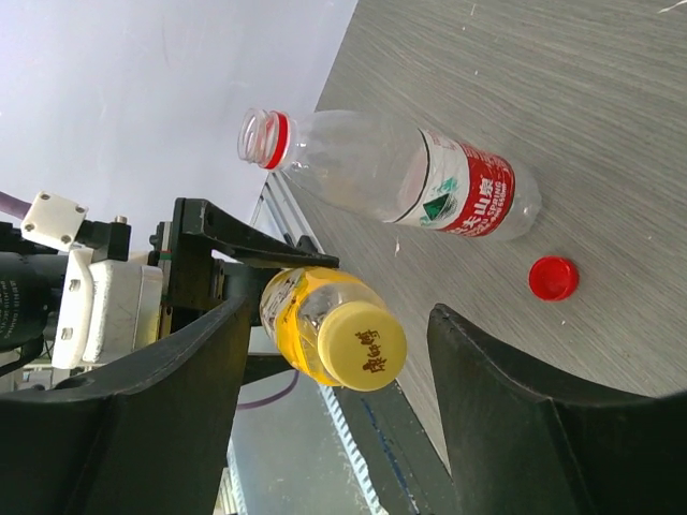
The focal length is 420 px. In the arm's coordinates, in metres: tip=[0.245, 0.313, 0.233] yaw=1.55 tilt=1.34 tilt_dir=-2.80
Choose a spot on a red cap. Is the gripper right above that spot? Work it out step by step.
Red cap: pixel (554, 278)
Spot straight below the gripper: (355, 309)
Gap right in the picture ≈ -0.035 m (as if seen from straight overhead; perspective puts the point's pixel right of the landing spot)
Gap up in the picture ≈ 0.042 m
Picture right, in the arm's axes = (cos(yaw), sin(yaw)) = (cos(1.55), sin(1.55)) = (0.021, 1.000)
Picture up, in the arm's axes = (-sin(yaw), cos(yaw)) = (-1.000, 0.021)
Move = gap right * picture right + gap up * picture up = -0.035 * (0.021, 1.000) + 0.042 * (-1.000, 0.021) = (-0.043, -0.034) m
New position = tip + move = (0.245, 0.313) + (-0.043, -0.034) = (0.202, 0.279) m
Length of the move = sqrt((-0.043)^2 + (-0.034)^2) = 0.055 m
Lined up (within 0.02 m)? 0.055 >= 0.02, so no
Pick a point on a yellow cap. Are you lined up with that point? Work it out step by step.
Yellow cap: pixel (361, 340)
Spot straight below the gripper: (355, 309)
Gap right in the picture ≈ -0.001 m
Gap up in the picture ≈ -0.011 m
Picture right, in the arm's axes = (cos(yaw), sin(yaw)) = (cos(1.55), sin(1.55)) = (0.021, 1.000)
Picture up, in the arm's axes = (-sin(yaw), cos(yaw)) = (-1.000, 0.021)
Move = gap right * picture right + gap up * picture up = -0.001 * (0.021, 1.000) + (-0.011) * (-1.000, 0.021) = (0.011, -0.001) m
New position = tip + move = (0.245, 0.313) + (0.011, -0.001) = (0.256, 0.312) m
Length of the move = sqrt(0.011^2 + (-0.001)^2) = 0.011 m
Lined up (within 0.02 m)? 0.011 < 0.02, so yes
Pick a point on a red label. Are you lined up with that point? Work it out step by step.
Red label: pixel (492, 179)
Spot straight below the gripper: (355, 309)
Gap right in the picture ≈ -0.033 m (as if seen from straight overhead; perspective puts the point's pixel right of the landing spot)
Gap up in the picture ≈ 0.100 m
Picture right, in the arm's axes = (cos(yaw), sin(yaw)) = (cos(1.55), sin(1.55)) = (0.021, 1.000)
Picture up, in the arm's axes = (-sin(yaw), cos(yaw)) = (-1.000, 0.021)
Move = gap right * picture right + gap up * picture up = -0.033 * (0.021, 1.000) + 0.100 * (-1.000, 0.021) = (-0.101, -0.031) m
New position = tip + move = (0.245, 0.313) + (-0.101, -0.031) = (0.144, 0.282) m
Length of the move = sqrt((-0.101)^2 + (-0.031)^2) = 0.106 m
Lined up (within 0.02 m)? 0.106 >= 0.02, so no
